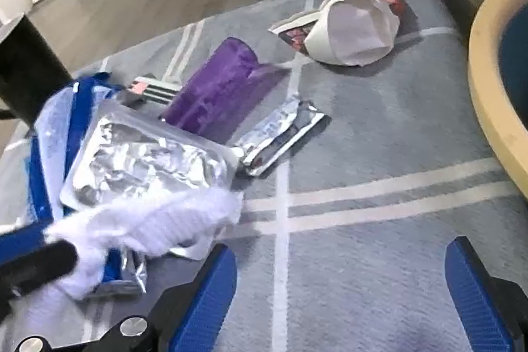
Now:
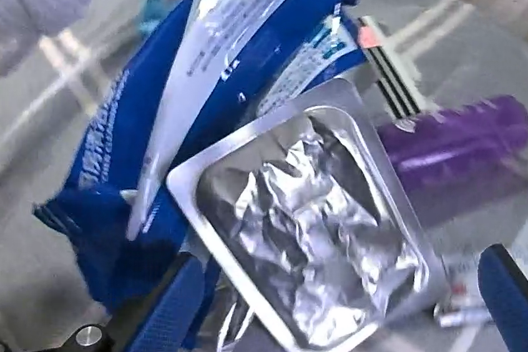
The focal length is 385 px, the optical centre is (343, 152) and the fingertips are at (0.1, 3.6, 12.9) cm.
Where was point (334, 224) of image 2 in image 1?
[142, 164]
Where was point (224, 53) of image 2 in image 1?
[61, 139]
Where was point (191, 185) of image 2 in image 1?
[72, 196]
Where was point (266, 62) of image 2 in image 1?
[83, 128]
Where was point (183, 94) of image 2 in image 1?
[51, 167]
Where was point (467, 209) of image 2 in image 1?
[246, 114]
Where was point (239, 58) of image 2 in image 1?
[67, 135]
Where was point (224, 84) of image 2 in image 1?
[69, 151]
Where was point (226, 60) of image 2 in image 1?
[64, 142]
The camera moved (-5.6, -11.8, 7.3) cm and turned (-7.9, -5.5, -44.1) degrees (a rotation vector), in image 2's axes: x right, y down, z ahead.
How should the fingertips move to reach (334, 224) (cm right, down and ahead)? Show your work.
Match in image 1: (142, 164)
Lens distortion: too large to triangulate
Depth by eye ≈ 12.9 cm
Right of the camera = (x - centre x) × depth / focal length = (334 - 343) × 12.9 / 385 = -0.3 cm
Down from the camera = (y - centre y) × depth / focal length = (224 - 152) × 12.9 / 385 = 2.4 cm
Offset = (right, down, depth) - fingertips = (-0.3, 2.4, 12.9) - (0.1, 3.6, 12.9) = (-0.4, -1.2, 0.0) cm
Between the fingers? maybe
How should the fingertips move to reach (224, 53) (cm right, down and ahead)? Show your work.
Match in image 1: (61, 139)
Lens distortion: too large to triangulate
Depth by eye ≈ 13.1 cm
Right of the camera ≈ -4.3 cm
Down from the camera ≈ -3.6 cm
Offset = (right, down, depth) - fingertips = (-4.3, -3.6, 13.1) - (0.1, 3.6, 12.9) = (-4.4, -7.2, 0.2) cm
Between the fingers? no
